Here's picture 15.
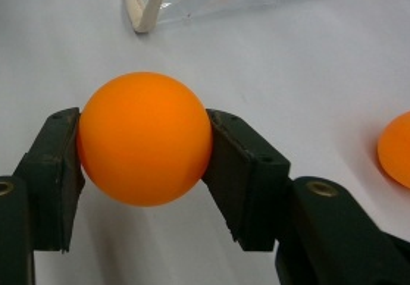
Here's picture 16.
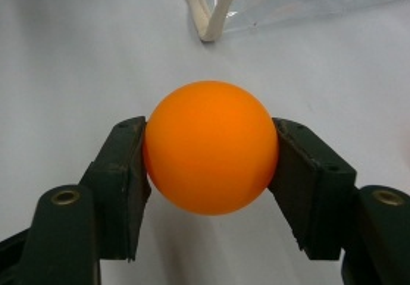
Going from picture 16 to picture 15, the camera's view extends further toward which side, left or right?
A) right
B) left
A)
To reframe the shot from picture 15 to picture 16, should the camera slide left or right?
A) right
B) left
B)
